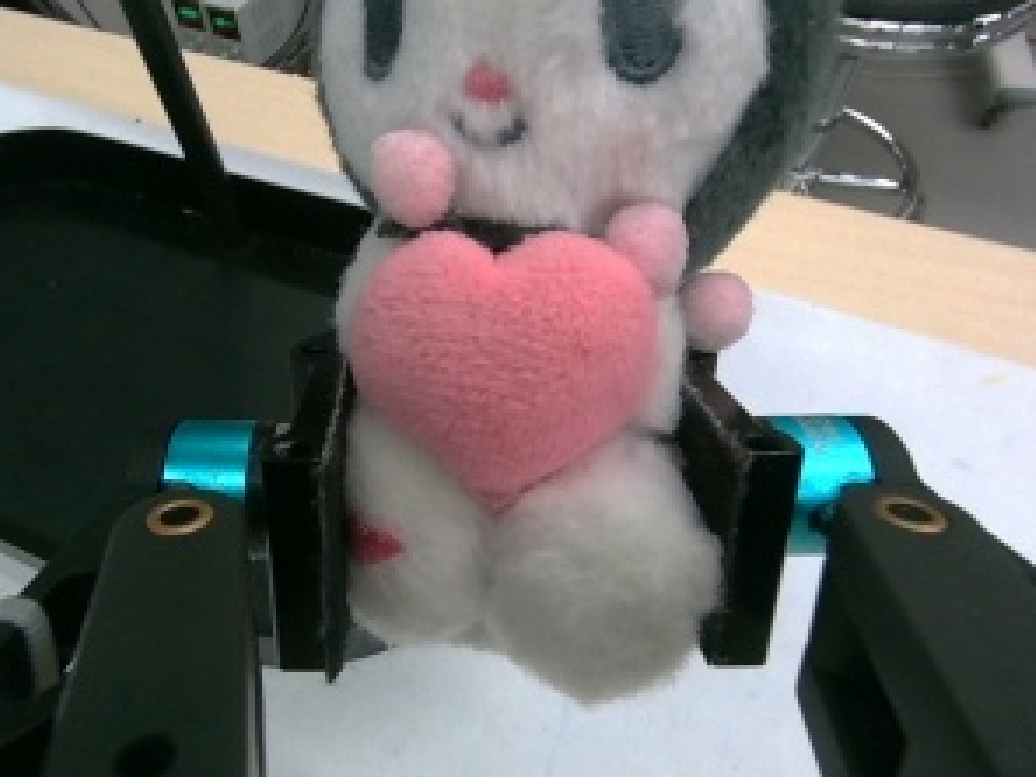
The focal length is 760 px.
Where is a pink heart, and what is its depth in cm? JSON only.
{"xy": [533, 274], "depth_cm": 7.4}
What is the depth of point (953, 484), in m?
0.237
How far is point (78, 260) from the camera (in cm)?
31.0
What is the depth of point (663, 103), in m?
0.076
